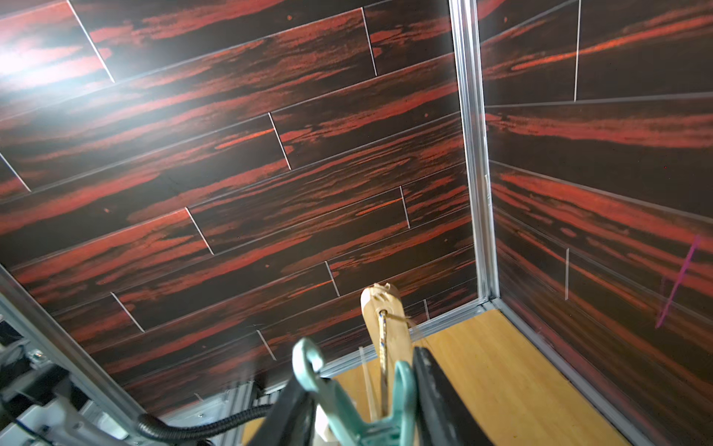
the spot at pixel (364, 265) distance from lens - 67.0 centimeters
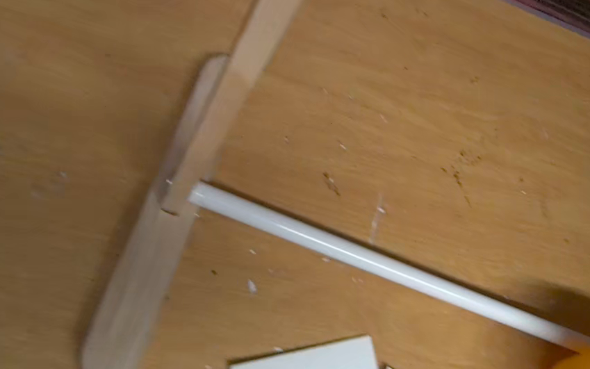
the spot at pixel (524, 226) distance from lens - 38.9 centimeters
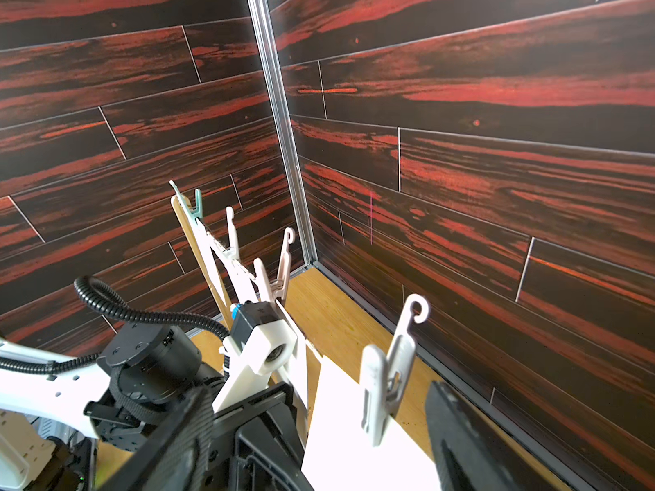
the spot at pixel (417, 228) distance from lens - 54.7 centimeters
